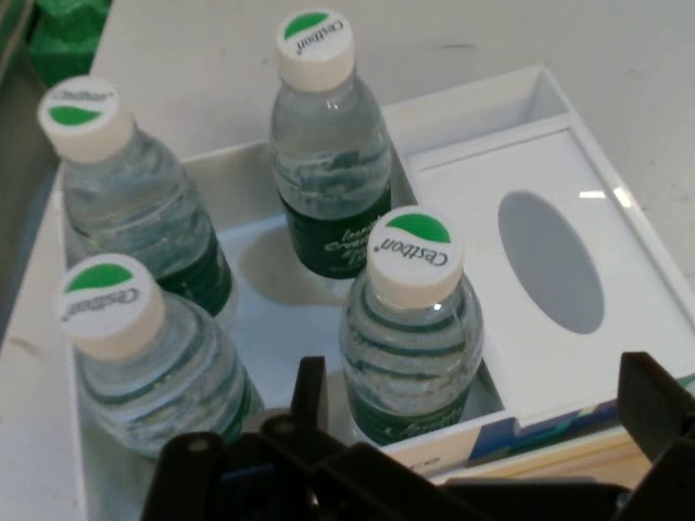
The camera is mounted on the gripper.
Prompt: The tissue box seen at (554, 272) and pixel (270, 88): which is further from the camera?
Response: pixel (270, 88)

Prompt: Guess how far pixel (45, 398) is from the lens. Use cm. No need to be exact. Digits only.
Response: 40

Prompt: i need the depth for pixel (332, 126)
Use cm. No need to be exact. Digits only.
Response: 29

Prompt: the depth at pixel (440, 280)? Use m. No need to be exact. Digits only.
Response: 0.21

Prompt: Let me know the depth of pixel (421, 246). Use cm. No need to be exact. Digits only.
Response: 21

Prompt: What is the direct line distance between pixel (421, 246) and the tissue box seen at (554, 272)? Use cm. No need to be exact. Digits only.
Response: 15

